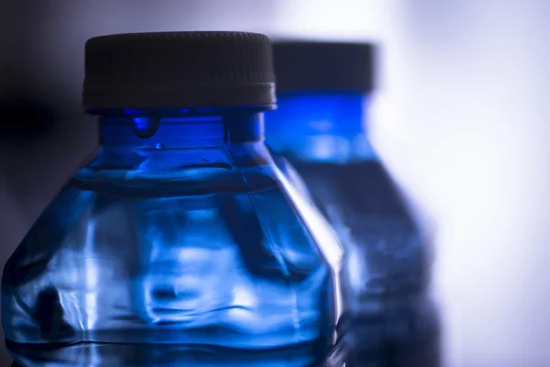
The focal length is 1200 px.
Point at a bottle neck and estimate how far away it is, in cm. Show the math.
Location: (180, 128)
Opposite edges: (101, 130), (262, 125)
Size in the image = √((262 − 101)² + (130 − 125)²) = 161 px
Physical size ≈ 2.7 cm
Distance = focal length × physical size / size in the image = 1200 × 2.7 / 161 = 20.1 cm
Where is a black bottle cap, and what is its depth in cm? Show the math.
Location: (178, 70)
Opposite edges: (86, 73), (271, 68)
Size in the image = √((271 − 86)² + (73 − 68)²) = 185 px
Physical size ≈ 2.9 cm
Distance = focal length × physical size / size in the image = 1200 × 2.9 / 185 = 18.8 cm
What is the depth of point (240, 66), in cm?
18.9
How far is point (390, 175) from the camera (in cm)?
27.0
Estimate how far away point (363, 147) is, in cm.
26.3
